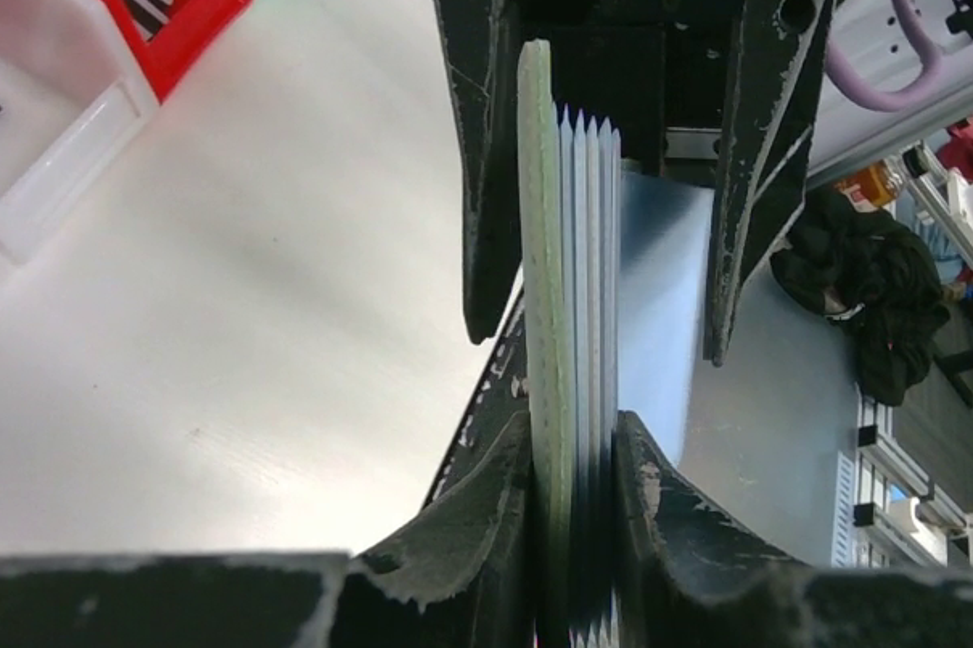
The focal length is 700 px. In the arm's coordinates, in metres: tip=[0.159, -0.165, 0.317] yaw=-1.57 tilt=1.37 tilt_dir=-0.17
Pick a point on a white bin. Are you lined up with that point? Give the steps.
White bin: at (13, 23)
Going straight down, the gripper lands at: (213, 566)
Offset right in the image ~ -0.157 m
Offset up in the image ~ 0.261 m
Image right, in the arm's axes = (cos(yaw), sin(yaw)) = (cos(-1.57), sin(-1.57)) = (0.001, -1.000)
Image up, in the arm's axes = (-sin(yaw), cos(yaw)) = (1.000, 0.001)
Move = offset right * image right + offset up * image up = -0.157 * (0.001, -1.000) + 0.261 * (1.000, 0.001) = (0.261, 0.157) m
Goal = tip + move = (0.159, -0.165) + (0.261, 0.157) = (0.420, -0.008) m
Distance to move = sqrt(0.261**2 + 0.157**2) = 0.305 m
Lined up (within 0.02 m)? 0.305 >= 0.02, so no
